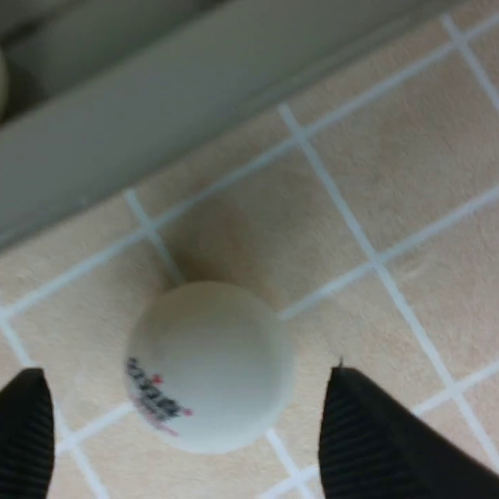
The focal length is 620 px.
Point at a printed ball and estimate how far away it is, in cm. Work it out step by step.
Location: (208, 369)
Opposite edges: (150, 307), (270, 427)
Apparent span = sqrt((270 - 150)**2 + (427 - 307)**2) = 170 px
True span ~ 3.6 cm
Depth = focal length * true span / apparent span = 620 * 3.6 / 170 = 13.1 cm
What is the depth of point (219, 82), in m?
0.07
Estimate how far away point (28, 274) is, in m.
0.17
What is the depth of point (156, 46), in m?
0.07
